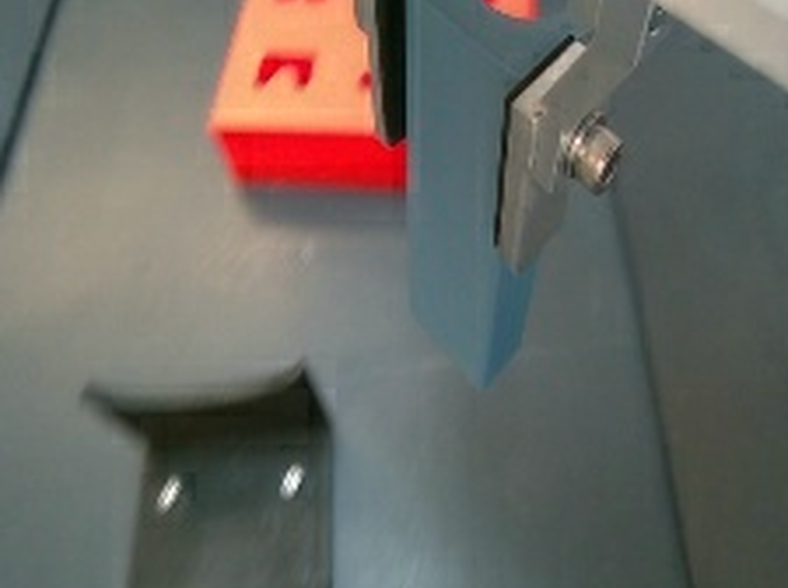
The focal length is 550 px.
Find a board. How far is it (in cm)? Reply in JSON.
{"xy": [334, 50], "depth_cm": 41.1}
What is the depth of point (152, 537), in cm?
32.5
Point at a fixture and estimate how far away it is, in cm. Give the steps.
Position in the image: (211, 526)
Endpoints: (138, 524), (330, 524)
Size in the image = 330 - 138 = 192 px
Actual size ~ 11.8 cm
Distance = focal length * actual size / size in the image = 550 * 11.8 / 192 = 33.8 cm
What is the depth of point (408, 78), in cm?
14.1
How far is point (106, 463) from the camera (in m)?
0.35
